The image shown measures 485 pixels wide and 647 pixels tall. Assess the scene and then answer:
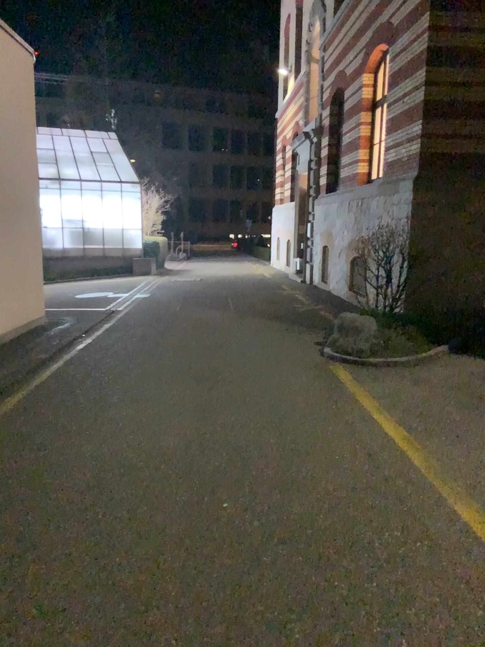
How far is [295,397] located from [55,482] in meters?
2.29

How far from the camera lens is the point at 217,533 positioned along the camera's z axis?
2.72 m

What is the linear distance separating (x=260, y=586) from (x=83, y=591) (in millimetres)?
755

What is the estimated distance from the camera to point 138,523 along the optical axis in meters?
2.83

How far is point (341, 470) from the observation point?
11.2 feet

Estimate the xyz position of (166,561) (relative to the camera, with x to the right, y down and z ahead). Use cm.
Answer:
(-35, 114, 249)

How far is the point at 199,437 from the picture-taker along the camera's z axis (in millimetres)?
3980

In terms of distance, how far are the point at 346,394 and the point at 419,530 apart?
2225 millimetres

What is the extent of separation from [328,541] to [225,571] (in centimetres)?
55

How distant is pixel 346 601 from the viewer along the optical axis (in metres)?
2.21

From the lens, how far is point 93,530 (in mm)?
2766

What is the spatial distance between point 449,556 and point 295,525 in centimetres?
74

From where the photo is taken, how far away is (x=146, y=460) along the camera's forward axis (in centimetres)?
360

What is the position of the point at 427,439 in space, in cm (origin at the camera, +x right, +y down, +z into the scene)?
(133, 89, 387)

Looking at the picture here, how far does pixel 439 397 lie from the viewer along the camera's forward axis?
4.77 metres

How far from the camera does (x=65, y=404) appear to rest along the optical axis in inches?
186

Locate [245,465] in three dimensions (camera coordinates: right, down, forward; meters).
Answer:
(0.02, 0.97, 3.51)
